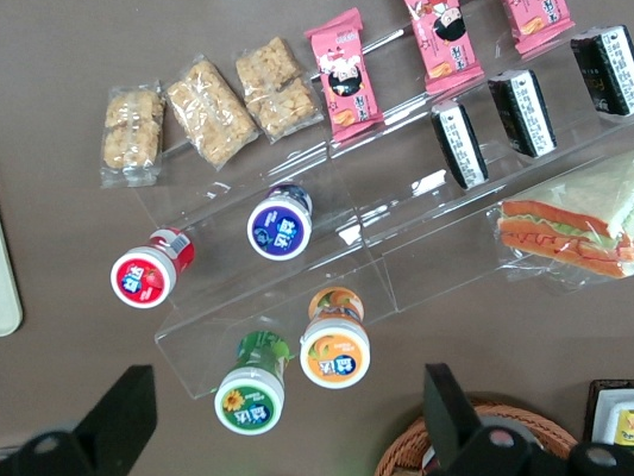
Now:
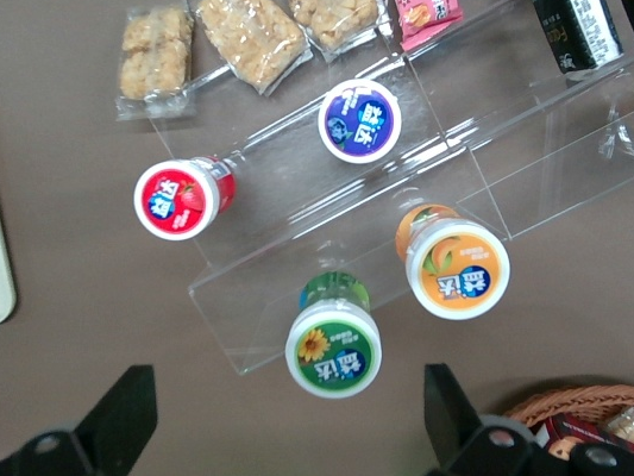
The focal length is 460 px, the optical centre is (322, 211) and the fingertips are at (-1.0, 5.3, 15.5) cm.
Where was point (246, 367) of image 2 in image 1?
[199, 394]
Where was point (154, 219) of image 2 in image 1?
[125, 293]
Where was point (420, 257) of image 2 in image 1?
[306, 347]
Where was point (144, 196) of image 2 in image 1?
[118, 276]
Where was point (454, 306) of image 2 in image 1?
[331, 380]
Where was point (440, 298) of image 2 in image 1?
[321, 374]
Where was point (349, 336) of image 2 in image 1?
[258, 396]
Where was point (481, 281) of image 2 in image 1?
[349, 365]
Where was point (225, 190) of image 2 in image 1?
[183, 262]
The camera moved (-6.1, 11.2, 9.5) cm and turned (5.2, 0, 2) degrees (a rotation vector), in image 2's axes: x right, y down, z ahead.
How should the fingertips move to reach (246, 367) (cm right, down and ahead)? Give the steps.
In image 1: (199, 394)
Lens distortion: small
With the camera's turn undone = (199, 394) rotated by (-5.2, 0, -2) degrees = (201, 449)
Shift in y = 449 - 367 = 82 px
Pixels from centre = 449 - 211 = 238 px
Depth = (focal length * move down - pixels from centre * move ahead) / shift = (460 * 11.2 - 238 * 9.5) / 82 = (5152 - 2261) / 82 = 2891 / 82 = 35.3 cm
Right of the camera = (x - centre x) * depth / focal length = (246 - 322) * 35.3 / 460 = -5.8 cm
Down from the camera = (y - centre y) * depth / focal length = (367 - 211) * 35.3 / 460 = 12.0 cm
From the fingertips = (right, down, depth) - fingertips = (-5.8, 12.0, 35.3) - (-1.0, 5.3, 15.5) = (-4.8, 6.7, 19.8) cm
If I closed now, would that point be between the fingertips? no
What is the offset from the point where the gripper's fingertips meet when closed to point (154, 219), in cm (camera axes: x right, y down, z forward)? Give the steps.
In image 1: (125, 293)
Lens distortion: small
With the camera's turn undone = (125, 293) rotated by (-5.2, 0, -2) degrees = (125, 344)
Shift in y = 344 - 219 = 125 px
Pixels from centre = 344 - 211 = 133 px
Depth = (focal length * move down - pixels from centre * move ahead) / shift = (460 * 11.2 - 133 * 9.5) / 125 = (5152 - 1263.5) / 125 = 3888.5 / 125 = 31.1 cm
Right of the camera ~ -11.5 cm
Down from the camera ~ 0.6 cm
From the fingertips = (right, down, depth) - fingertips = (-11.5, 0.6, 31.1) - (-1.0, 5.3, 15.5) = (-10.5, -4.7, 15.6) cm
If I closed now, would that point be between the fingertips? no
